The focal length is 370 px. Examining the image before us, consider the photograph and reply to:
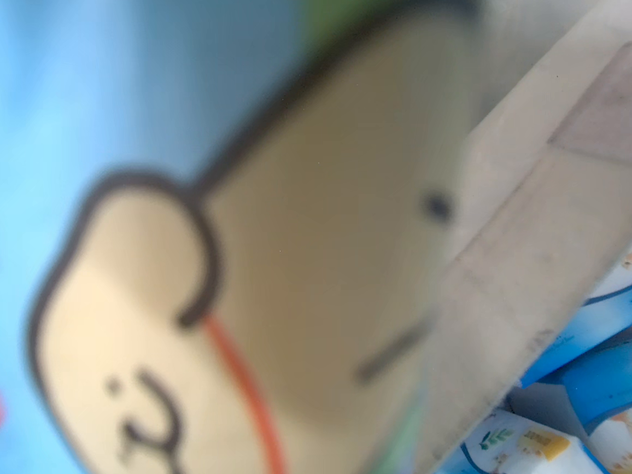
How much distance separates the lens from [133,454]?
60mm

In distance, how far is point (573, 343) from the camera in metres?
0.274

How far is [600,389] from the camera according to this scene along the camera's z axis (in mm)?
268

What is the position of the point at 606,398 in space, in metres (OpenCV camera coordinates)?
(0.169, 0.090, 0.267)

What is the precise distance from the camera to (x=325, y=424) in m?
0.068

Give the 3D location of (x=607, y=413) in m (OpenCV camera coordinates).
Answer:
(0.168, 0.097, 0.265)

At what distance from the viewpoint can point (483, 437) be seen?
9.75 inches

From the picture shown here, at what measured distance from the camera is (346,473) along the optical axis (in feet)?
0.247

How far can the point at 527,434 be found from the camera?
23.3cm

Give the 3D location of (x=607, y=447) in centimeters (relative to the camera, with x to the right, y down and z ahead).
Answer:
(16.5, 11.4, 26.0)

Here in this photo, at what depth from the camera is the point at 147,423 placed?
58mm

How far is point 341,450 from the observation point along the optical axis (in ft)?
0.231
